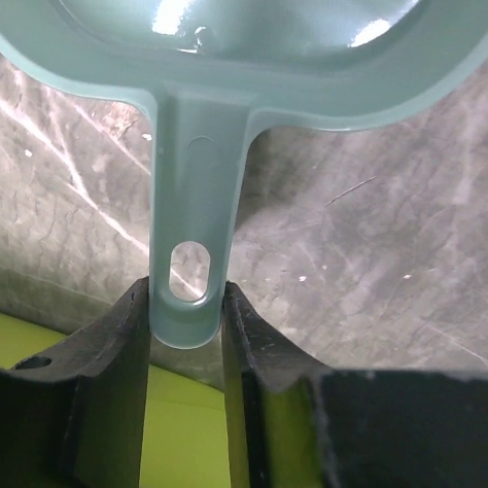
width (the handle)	0.024m.
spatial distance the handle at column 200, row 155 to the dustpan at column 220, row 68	0.028m.
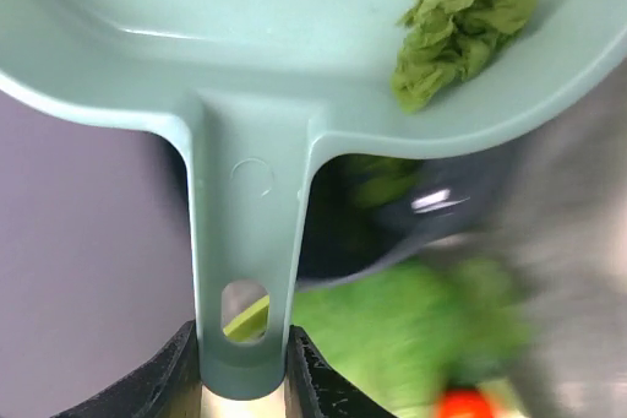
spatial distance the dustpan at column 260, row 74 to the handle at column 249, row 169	0.023m.
